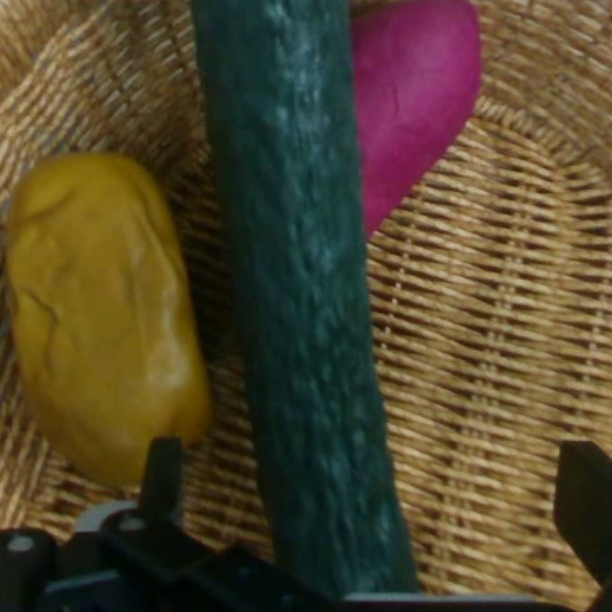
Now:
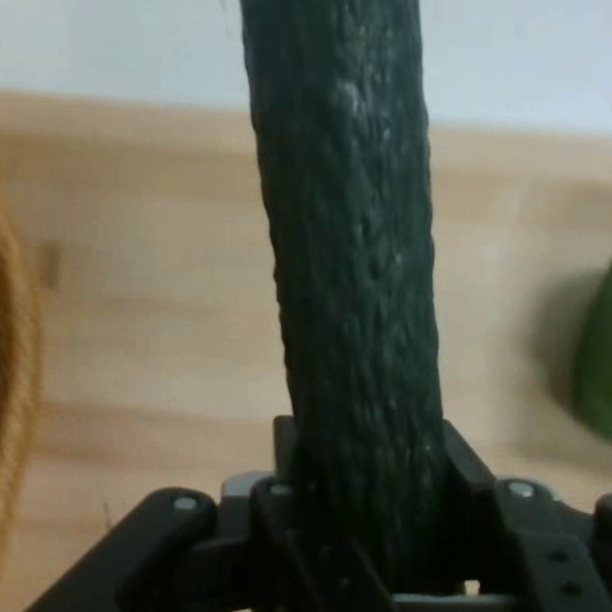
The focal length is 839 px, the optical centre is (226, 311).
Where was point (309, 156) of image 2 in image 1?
moved
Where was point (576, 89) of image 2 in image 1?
out of view
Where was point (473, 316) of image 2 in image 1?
out of view
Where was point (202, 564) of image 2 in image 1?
moved
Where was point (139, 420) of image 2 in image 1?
out of view
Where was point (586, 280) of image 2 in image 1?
out of view
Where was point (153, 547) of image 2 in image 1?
on the gripper
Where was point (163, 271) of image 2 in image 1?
out of view
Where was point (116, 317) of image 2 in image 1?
out of view
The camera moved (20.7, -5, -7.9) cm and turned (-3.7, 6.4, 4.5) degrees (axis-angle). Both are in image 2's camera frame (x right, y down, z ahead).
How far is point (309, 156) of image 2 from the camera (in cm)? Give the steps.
Same point in image 1: it moved, so can't triangulate
Estimated depth: about 13.2 cm
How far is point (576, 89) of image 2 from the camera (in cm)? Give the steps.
Same point in image 1: out of view, so can't triangulate
Estimated depth: about 36.5 cm
